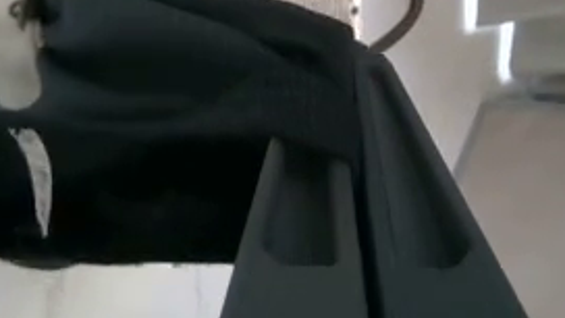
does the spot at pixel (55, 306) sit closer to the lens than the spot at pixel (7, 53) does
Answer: No.
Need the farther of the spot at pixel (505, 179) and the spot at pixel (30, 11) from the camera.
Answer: The spot at pixel (505, 179).
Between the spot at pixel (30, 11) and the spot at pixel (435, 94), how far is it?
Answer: 104.6 cm.
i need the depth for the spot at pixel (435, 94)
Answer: 138.2 cm.
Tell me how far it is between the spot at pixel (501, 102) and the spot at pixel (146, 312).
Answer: 88.5 cm.
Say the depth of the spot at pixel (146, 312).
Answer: 104.3 cm.
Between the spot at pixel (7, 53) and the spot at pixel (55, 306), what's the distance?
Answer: 52.3 cm.
